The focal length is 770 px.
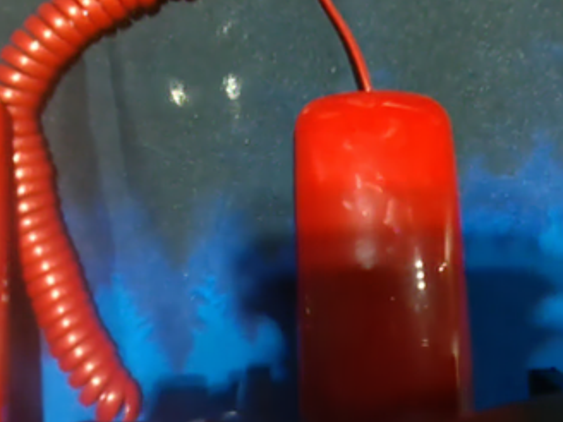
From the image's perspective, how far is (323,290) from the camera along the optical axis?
0.215 m

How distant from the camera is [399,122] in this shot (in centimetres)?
22.0

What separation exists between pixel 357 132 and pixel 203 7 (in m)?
0.063

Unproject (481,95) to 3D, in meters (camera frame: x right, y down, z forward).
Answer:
(0.062, -0.036, 0.244)

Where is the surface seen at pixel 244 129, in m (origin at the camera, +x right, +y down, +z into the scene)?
(-0.011, -0.025, 0.239)

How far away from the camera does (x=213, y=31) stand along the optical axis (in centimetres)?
23.7

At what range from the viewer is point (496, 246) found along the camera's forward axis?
0.247m

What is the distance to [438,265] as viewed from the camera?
21.4 cm

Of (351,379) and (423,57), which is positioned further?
(423,57)

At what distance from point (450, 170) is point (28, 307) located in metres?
0.129

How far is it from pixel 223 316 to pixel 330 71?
0.273ft

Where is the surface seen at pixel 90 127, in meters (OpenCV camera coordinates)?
(-0.059, -0.025, 0.236)

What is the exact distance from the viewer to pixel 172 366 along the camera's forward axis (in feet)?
0.793

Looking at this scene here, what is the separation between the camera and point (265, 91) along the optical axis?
0.785ft

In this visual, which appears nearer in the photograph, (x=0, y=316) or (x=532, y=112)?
(x=0, y=316)

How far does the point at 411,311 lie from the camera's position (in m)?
0.212

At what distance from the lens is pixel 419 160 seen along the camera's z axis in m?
0.218

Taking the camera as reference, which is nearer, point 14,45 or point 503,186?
point 14,45

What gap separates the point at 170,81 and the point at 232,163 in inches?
1.24

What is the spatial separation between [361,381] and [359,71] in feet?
0.304

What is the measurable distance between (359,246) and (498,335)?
2.64 inches
